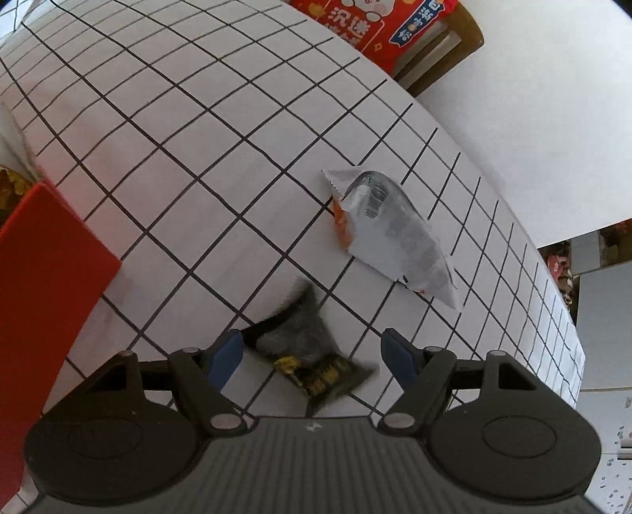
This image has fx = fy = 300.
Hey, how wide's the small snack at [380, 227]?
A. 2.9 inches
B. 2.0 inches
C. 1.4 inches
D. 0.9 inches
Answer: B.
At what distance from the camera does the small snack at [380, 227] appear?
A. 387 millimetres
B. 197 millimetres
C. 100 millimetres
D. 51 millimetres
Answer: B.
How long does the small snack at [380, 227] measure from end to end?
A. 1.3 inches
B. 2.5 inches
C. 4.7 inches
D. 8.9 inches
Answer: C.
